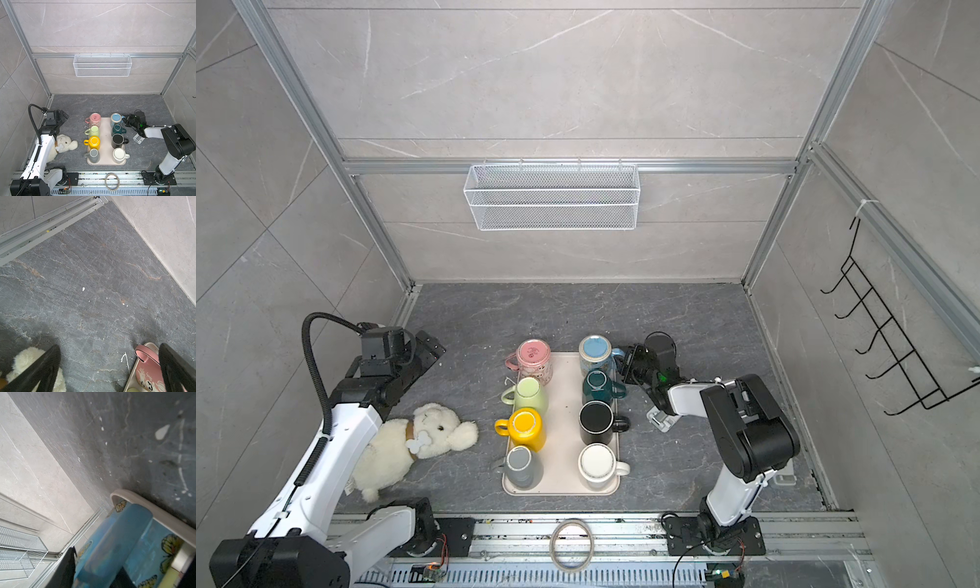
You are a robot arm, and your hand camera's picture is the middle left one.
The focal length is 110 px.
### Tell me the along-axis distance from the gripper's tips to the pink mug near (148, 372).
[A] 1.7 in
[B] 3.6 in
[C] 7.8 in
[B] 3.6 in

### To line the hand up with the pink mug near (148, 372), how far left or right, and how far up or down?
[A] right by 3.8 in, down by 8.0 in
[B] left by 3.8 in, up by 8.0 in
[C] right by 3.8 in, up by 8.0 in
[D] left by 3.8 in, down by 8.0 in
[A] right by 3.8 in, down by 8.0 in

